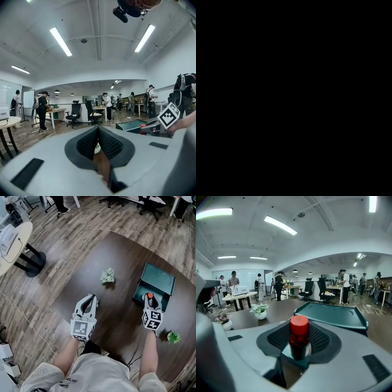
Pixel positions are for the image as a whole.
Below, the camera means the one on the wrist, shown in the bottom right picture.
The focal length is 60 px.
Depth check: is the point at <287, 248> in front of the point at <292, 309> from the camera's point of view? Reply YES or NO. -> NO
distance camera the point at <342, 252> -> 4.9 feet
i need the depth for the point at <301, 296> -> 10.9 feet
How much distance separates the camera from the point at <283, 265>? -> 14.4 feet
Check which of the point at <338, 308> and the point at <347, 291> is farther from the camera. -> the point at <347, 291>
